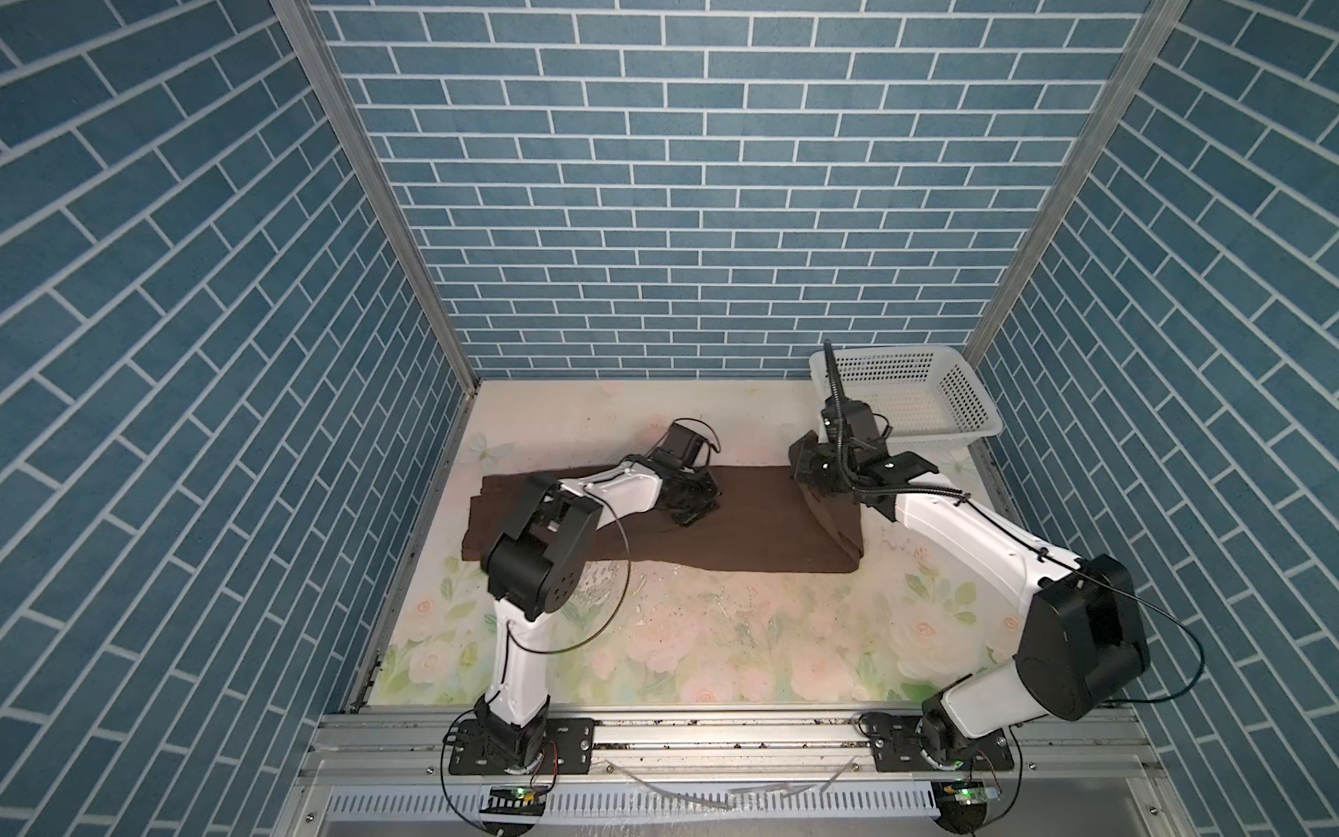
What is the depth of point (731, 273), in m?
1.045
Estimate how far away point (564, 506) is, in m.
0.580
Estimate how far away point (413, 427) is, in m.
1.035
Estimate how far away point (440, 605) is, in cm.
89.0
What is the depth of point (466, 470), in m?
1.079
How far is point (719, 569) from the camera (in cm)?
93.4
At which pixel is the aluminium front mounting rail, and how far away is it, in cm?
(404, 745), 76.6 cm
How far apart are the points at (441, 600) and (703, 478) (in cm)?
50.6
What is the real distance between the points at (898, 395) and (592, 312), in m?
0.732
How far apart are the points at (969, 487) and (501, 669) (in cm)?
92.7
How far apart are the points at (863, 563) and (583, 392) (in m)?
0.718
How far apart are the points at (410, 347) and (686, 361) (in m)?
0.585
